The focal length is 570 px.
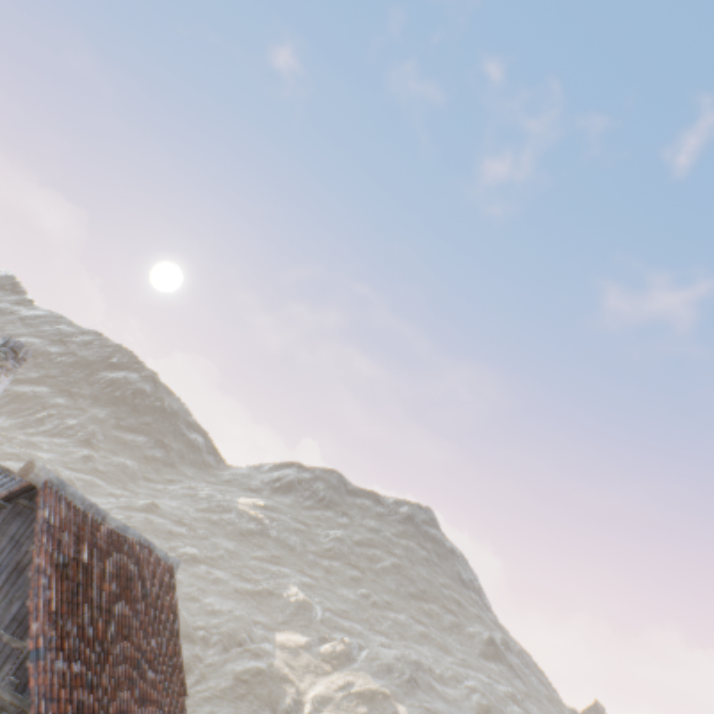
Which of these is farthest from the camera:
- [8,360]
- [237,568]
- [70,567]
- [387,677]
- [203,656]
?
[237,568]

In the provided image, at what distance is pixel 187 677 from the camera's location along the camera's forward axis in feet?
145

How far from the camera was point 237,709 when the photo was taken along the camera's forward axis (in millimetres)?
42199

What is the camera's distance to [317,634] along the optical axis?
205 feet

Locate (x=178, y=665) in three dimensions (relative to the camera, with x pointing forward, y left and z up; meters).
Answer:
(15.36, 4.54, -7.91)

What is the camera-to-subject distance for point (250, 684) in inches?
1797

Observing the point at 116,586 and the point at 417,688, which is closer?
the point at 116,586

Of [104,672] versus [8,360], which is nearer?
[104,672]

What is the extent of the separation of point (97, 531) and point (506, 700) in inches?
2855

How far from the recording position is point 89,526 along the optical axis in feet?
39.4

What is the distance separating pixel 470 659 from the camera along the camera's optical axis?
80.2 m

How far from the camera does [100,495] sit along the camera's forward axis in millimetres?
77167

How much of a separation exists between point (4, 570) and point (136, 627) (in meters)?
4.13

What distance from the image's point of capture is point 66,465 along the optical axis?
82099 mm

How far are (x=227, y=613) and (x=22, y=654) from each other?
52.4 meters

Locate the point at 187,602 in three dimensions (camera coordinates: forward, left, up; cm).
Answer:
(5544, 1565, -2287)

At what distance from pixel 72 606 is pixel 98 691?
5.21 feet

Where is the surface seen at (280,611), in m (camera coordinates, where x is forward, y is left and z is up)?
(64.79, 8.22, -27.93)

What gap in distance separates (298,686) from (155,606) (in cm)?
4119

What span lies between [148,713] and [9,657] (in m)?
4.51

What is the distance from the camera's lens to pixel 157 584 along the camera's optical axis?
15229mm

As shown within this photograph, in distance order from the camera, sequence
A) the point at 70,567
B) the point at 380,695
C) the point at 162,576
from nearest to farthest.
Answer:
the point at 70,567, the point at 162,576, the point at 380,695

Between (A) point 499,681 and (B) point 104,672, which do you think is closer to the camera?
(B) point 104,672
